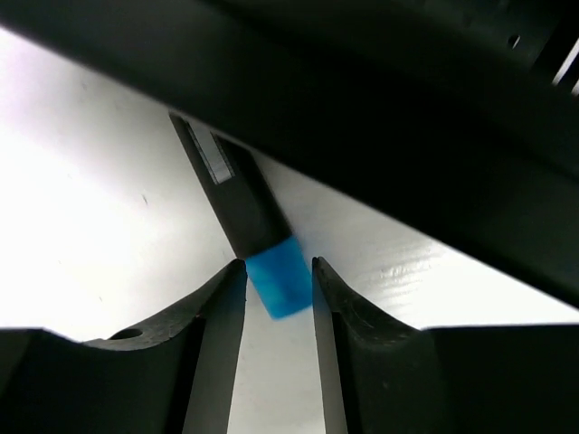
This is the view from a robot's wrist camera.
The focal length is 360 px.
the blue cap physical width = 25 mm.
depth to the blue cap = 161 mm.
